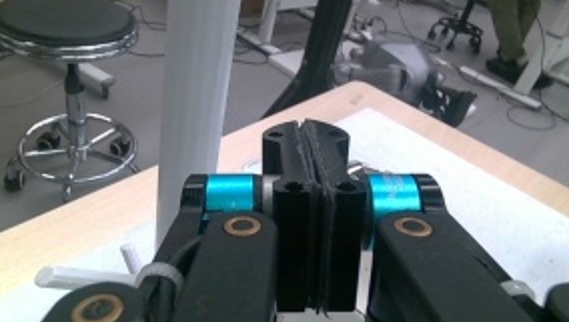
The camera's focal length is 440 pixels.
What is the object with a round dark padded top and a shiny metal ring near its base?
A rolling stool

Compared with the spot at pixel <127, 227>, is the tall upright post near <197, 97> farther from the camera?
no

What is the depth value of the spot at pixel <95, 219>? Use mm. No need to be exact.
370 millimetres

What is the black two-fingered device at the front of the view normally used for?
It is used for gripping and picking up objects.

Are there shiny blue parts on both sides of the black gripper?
Yes, there are

